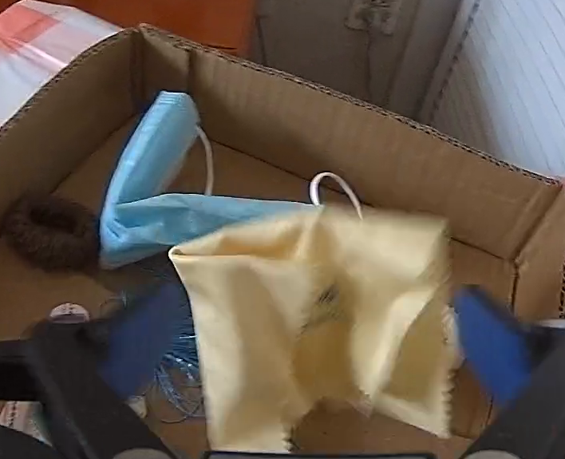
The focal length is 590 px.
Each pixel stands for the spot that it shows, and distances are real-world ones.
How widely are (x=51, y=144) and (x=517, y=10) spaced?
0.640 metres

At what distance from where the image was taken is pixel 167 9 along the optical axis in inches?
21.50

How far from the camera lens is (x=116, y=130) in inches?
13.23

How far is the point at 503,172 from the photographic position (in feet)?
0.911

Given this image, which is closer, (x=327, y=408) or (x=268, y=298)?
(x=268, y=298)

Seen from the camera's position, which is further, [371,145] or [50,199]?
[371,145]

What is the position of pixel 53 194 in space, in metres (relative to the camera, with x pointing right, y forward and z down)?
(-0.122, 0.300, -0.016)

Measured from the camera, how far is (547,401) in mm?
69

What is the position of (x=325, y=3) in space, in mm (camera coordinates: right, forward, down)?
(70, 930, -371)

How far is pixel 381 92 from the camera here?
1069 mm

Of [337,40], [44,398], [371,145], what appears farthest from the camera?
[337,40]

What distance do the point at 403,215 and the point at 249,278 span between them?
19.0cm

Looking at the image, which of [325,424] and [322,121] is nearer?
[325,424]

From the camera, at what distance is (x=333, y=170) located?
0.318m

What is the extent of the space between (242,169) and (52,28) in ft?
0.677

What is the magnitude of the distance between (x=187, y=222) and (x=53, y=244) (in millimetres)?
69

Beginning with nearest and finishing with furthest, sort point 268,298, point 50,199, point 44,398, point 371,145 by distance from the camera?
point 44,398 < point 268,298 < point 50,199 < point 371,145

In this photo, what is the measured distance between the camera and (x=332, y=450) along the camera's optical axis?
0.772ft

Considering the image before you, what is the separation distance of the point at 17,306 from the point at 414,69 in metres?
0.888

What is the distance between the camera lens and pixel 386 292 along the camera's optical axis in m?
0.148

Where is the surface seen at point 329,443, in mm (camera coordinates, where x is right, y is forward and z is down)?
(18, 237, 90)

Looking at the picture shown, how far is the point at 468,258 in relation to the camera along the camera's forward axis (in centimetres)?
31.4

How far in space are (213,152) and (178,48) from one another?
64mm
